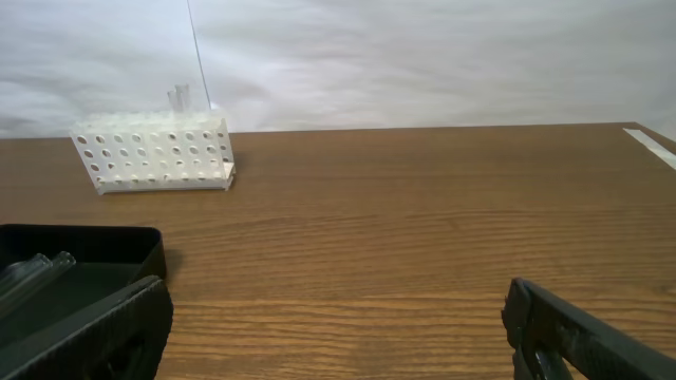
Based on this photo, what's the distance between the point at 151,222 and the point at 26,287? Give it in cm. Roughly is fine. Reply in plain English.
From the point at 151,222 to the point at 26,287 it is 12 centimeters.
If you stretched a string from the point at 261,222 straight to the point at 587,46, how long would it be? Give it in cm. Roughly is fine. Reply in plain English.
The distance of the point at 261,222 from the point at 587,46 is about 58 centimeters.
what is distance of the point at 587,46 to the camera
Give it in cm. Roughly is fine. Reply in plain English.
Judging by eye, the point at 587,46 is 55 centimeters from the camera.
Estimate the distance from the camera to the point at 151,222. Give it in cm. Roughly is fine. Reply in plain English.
The z-distance from the camera to the point at 151,222 is 41 centimeters.
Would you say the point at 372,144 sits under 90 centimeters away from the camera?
yes
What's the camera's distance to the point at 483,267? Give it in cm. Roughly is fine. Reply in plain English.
The point at 483,267 sits 33 centimeters from the camera.
